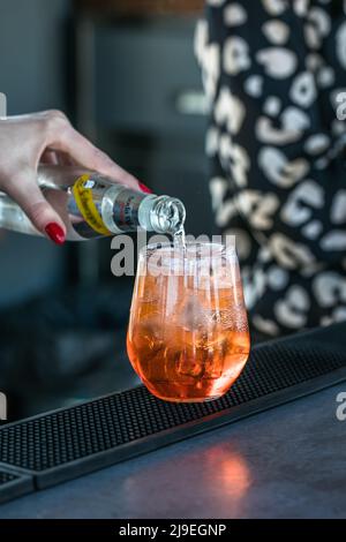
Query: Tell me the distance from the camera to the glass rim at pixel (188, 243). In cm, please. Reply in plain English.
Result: That's 120 cm.
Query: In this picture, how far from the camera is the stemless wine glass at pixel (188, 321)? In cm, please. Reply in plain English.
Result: That's 116 cm.
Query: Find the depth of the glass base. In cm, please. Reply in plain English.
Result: Close to 121 cm.
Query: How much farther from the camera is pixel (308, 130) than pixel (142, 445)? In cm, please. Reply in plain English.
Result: Pixel (308, 130) sits 62 cm further back.
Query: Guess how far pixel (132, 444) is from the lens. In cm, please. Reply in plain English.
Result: It's 112 cm away.
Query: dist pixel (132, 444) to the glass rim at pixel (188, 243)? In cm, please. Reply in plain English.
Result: The distance is about 17 cm.
